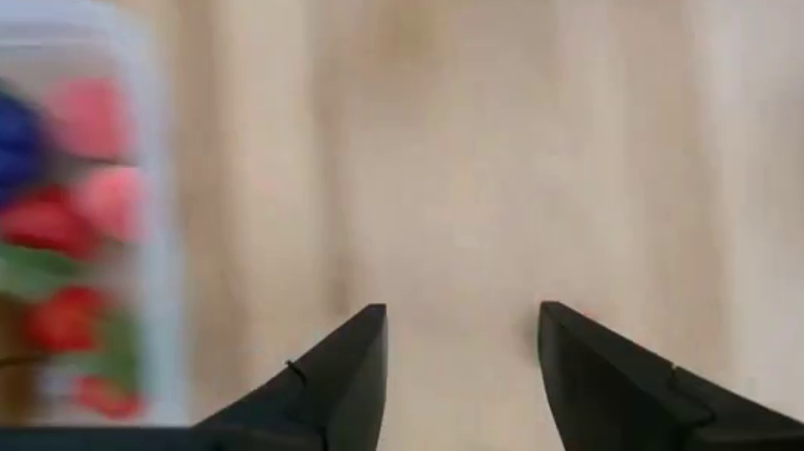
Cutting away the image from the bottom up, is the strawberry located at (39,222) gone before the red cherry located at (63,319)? No
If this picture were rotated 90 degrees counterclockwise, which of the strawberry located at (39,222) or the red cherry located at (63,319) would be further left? The strawberry
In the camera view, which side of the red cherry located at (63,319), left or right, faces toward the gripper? Right
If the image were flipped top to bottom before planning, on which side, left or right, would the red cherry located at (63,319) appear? Left
